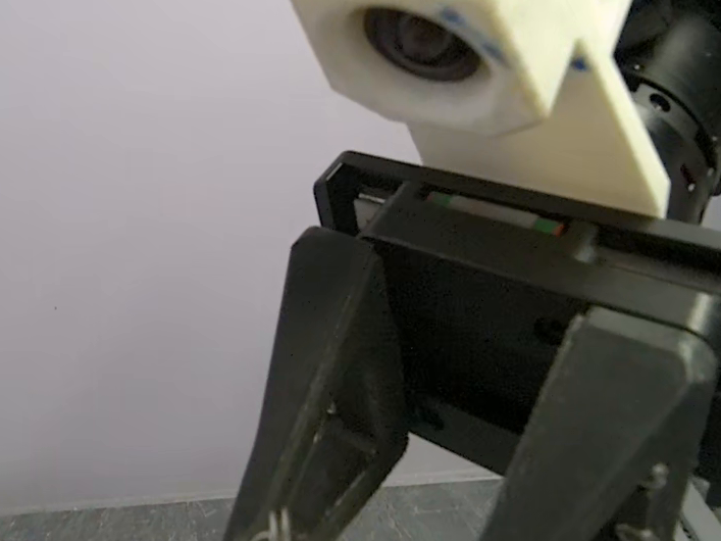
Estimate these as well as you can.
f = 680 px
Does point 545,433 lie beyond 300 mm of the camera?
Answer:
No.
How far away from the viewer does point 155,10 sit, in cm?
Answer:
60.2
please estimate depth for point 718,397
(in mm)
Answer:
138
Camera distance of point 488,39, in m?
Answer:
0.085
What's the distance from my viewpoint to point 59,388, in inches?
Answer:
28.7
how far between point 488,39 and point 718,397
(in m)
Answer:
0.087
